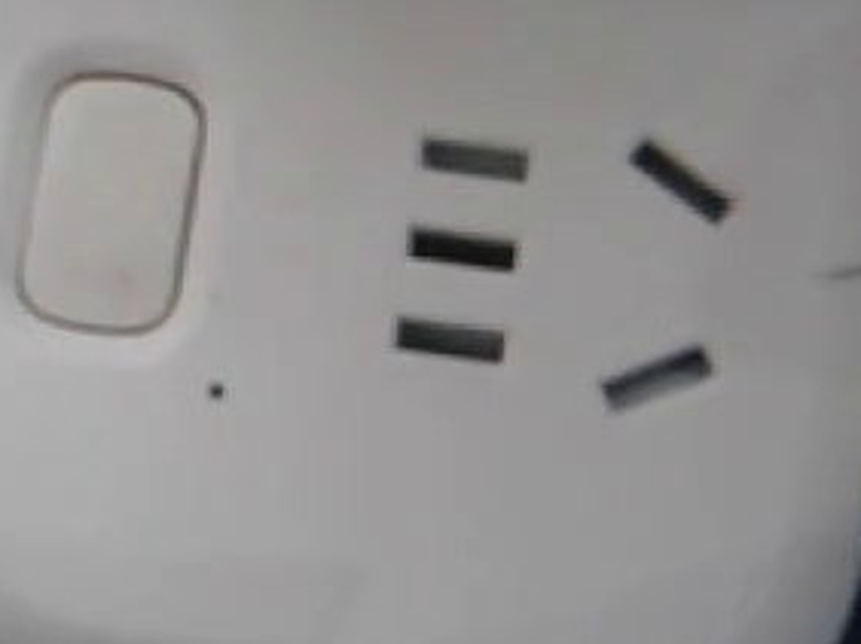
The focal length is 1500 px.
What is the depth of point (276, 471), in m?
0.097
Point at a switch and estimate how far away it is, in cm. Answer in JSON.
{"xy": [123, 135], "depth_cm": 10.0}
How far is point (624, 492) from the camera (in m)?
0.096
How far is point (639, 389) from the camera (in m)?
0.097
